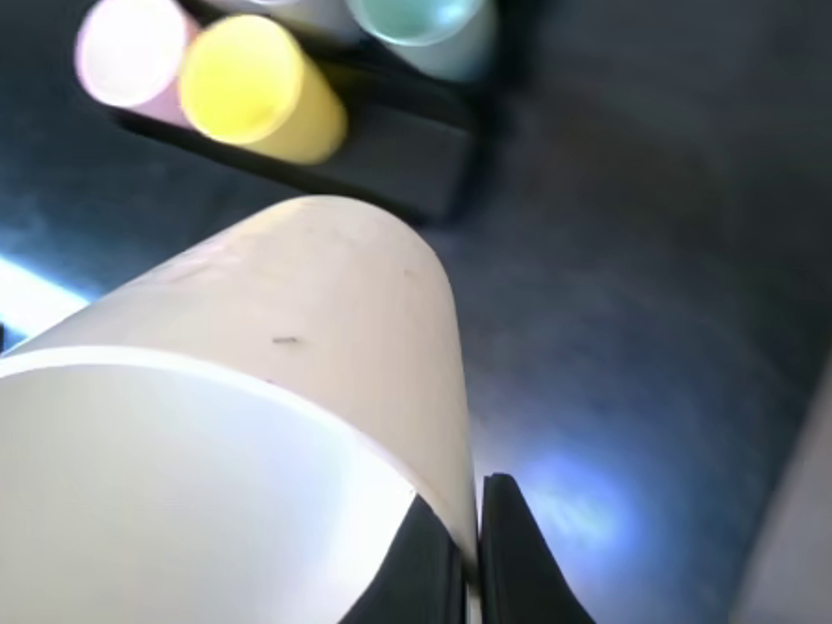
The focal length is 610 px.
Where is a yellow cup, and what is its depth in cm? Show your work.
Pixel: (262, 104)
Opposite edges: (249, 149), (284, 31)
Size in pixels = √((284 - 249)² + (149 - 31)²) = 123 px
Real size ≈ 6.7 cm
Distance = focal length · real size / size in pixels = 610 · 6.7 / 123 = 33.2 cm
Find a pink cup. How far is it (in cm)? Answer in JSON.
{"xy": [138, 30], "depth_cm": 35.9}
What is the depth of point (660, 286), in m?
0.363
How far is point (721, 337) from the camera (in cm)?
35.3
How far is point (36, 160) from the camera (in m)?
0.476
